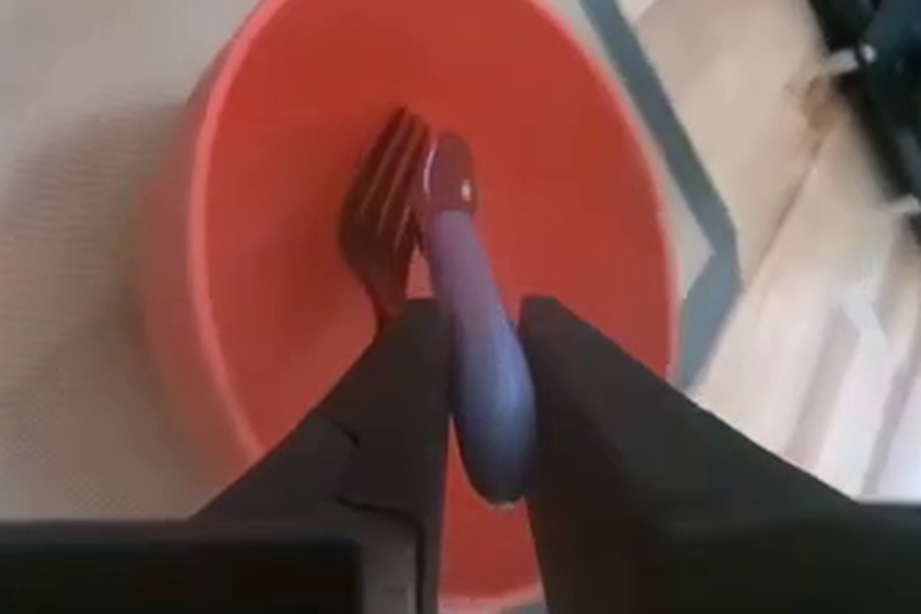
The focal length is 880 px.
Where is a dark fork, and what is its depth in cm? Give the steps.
Pixel: (378, 218)
Opposite edges: (369, 301), (393, 115)
Size in the image = √((393 − 369)² + (301 − 115)²) = 188 px
Real size ≈ 5.4 cm
Depth = focal length × real size ÷ size in the image = 880 × 5.4 ÷ 188 = 25.3 cm
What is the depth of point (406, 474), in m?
0.063
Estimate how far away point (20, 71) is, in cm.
21.1
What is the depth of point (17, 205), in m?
0.204
